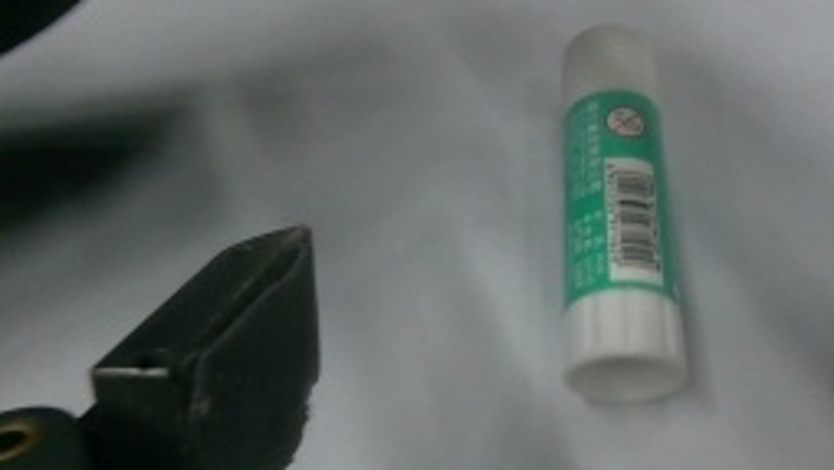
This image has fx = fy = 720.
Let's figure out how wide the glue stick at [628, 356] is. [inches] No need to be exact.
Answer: 1 inch.
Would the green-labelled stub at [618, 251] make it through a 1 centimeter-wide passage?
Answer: No.
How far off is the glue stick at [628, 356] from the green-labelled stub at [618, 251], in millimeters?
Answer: 22 millimeters.
